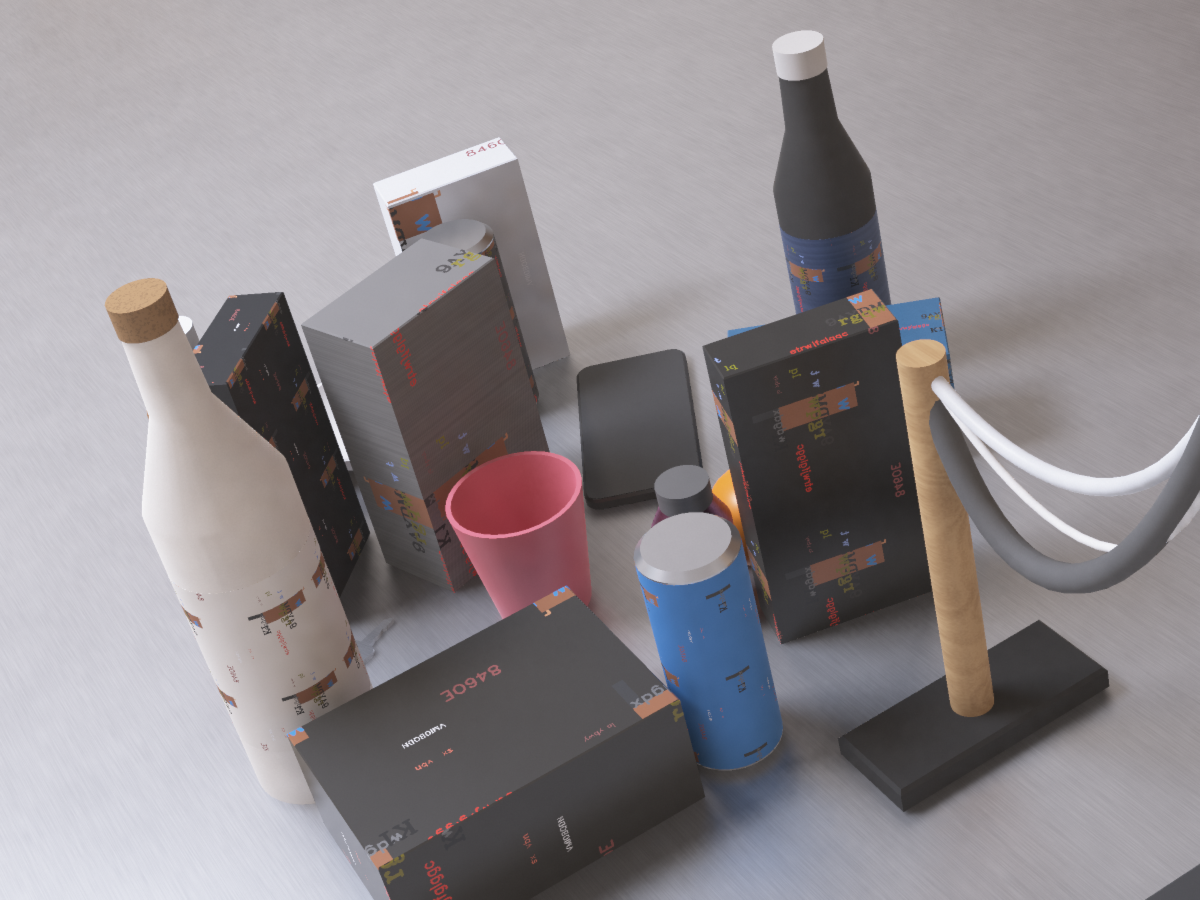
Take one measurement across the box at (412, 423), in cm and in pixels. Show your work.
True span ≈ 11.6 cm
Opposite edges: (345, 448), (529, 382)
Span in pixels = √((529 − 345)² + (448 − 382)²) = 195 px
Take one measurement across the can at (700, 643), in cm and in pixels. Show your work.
True span ≈ 5.1 cm
Opposite edges: (659, 654), (760, 629)
Span in pixels = √((760 − 659)² + (654 − 629)²) = 104 px
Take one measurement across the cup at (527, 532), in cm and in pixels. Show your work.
True span ≈ 7.0 cm
Opposite edges: (461, 543), (585, 523)
Span in pixels = √((585 − 461)² + (543 − 523)²) = 126 px
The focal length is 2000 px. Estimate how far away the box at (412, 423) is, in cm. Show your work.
Depth = focal length × true span / span in pixels = 2000 × 11.6 / 195 = 119.0 cm
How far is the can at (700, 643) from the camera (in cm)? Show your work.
Depth = focal length × true span / span in pixels = 2000 × 5.1 / 104 = 98.1 cm
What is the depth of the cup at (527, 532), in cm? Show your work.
Depth = focal length × true span / span in pixels = 2000 × 7.0 / 126 = 111.1 cm
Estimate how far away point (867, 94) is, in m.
1.599
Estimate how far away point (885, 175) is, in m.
1.487
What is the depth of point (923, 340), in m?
0.893
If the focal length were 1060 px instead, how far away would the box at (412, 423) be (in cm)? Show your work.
Depth = focal length × true span / span in pixels = 1060 × 11.6 / 195 = 63.1 cm
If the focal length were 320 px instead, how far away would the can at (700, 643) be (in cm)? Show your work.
Depth = focal length × true span / span in pixels = 320 × 5.1 / 104 = 15.7 cm
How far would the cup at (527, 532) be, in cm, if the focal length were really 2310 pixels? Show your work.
Depth = focal length × true span / span in pixels = 2310 × 7.0 / 126 = 128.3 cm
